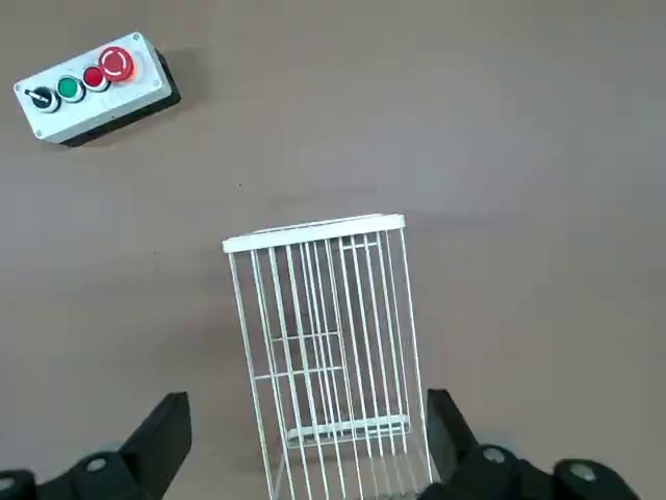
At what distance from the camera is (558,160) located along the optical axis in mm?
553

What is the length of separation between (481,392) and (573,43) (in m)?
0.50

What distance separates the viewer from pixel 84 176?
0.56m

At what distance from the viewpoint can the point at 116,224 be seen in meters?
0.56

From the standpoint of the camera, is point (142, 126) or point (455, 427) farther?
point (142, 126)

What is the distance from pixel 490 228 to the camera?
56.2 centimetres

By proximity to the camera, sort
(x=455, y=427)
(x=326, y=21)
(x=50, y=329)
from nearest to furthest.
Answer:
1. (x=455, y=427)
2. (x=326, y=21)
3. (x=50, y=329)

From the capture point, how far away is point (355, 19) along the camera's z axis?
21.08 inches

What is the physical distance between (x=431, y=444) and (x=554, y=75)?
1.888ft

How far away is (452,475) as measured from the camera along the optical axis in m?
0.10

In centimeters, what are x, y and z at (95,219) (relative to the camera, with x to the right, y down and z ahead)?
(-33.5, -4.6, 56.1)

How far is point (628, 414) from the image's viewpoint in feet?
1.93

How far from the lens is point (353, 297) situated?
0.57m

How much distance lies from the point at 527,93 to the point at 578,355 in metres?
0.38

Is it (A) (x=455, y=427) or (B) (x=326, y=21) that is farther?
(B) (x=326, y=21)

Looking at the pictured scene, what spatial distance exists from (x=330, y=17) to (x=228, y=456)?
0.64 m

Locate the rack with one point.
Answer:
(323,345)

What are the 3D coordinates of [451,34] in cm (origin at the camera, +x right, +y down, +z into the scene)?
(15.7, -29.1, 53.7)
